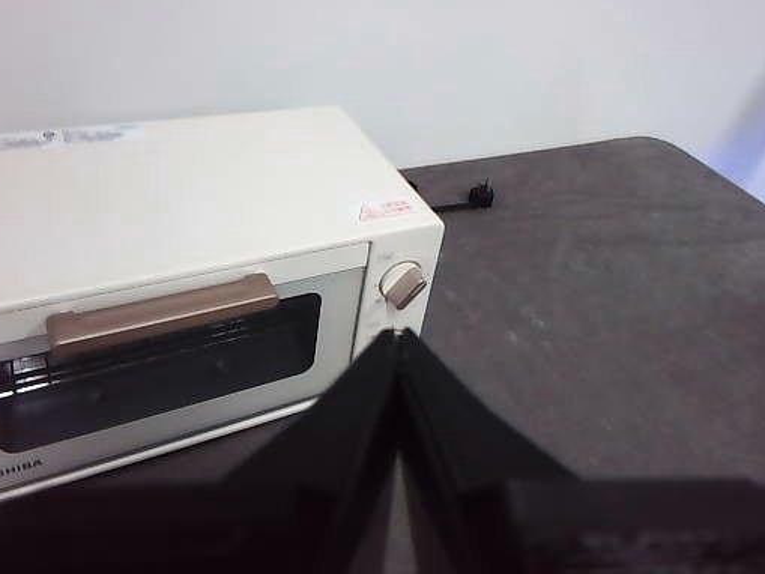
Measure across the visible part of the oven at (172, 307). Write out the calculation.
Actual span ~ 26.2 cm
Opposite edges: (156, 122), (185, 446)
Apparent span = sqrt((185 - 156)**2 + (446 - 122)**2) = 325 px
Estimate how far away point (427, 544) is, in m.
0.096
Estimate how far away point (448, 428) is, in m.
0.091
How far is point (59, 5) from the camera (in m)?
0.666
